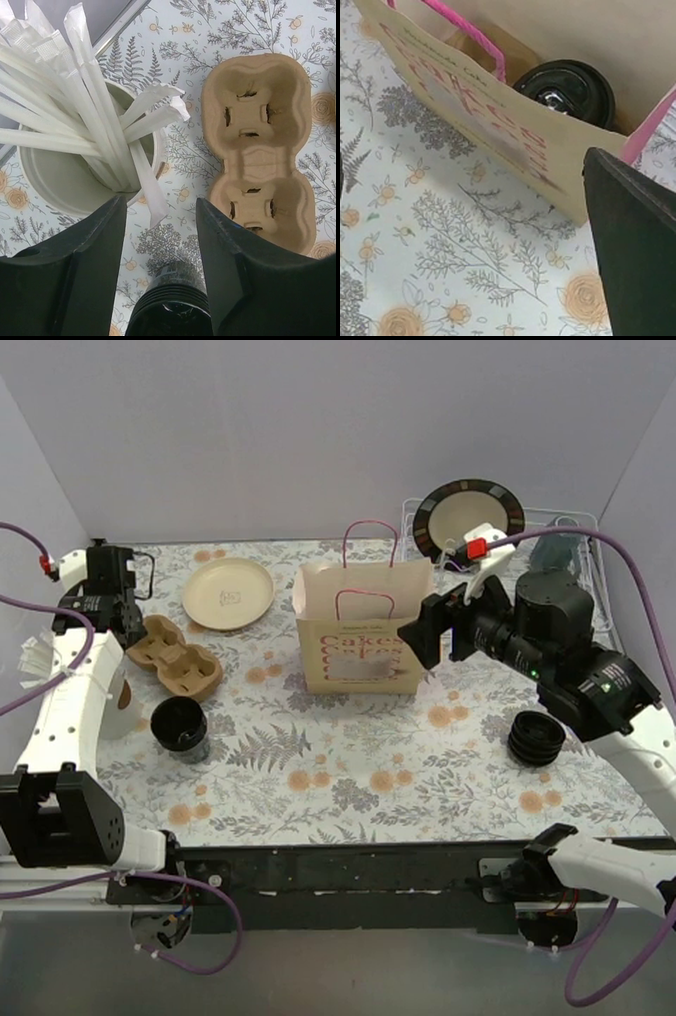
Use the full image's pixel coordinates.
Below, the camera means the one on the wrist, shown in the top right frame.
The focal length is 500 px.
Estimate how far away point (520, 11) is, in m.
0.436
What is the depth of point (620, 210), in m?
0.114
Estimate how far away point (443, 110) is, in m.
0.467
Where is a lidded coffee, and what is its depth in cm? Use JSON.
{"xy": [565, 91], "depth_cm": 38.6}
